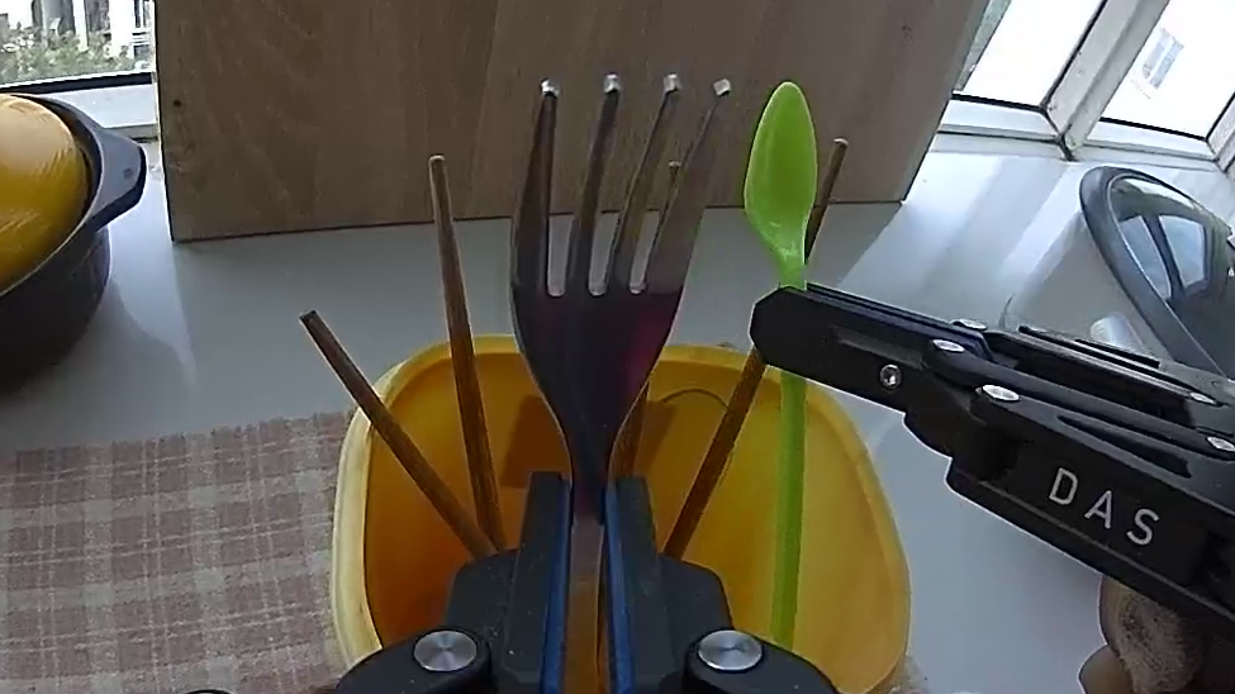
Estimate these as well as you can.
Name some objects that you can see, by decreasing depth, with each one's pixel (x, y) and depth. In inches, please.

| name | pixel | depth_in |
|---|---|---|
| wooden chopstick | [723, 440] | 9.2 |
| wooden chopstick | [462, 355] | 8.0 |

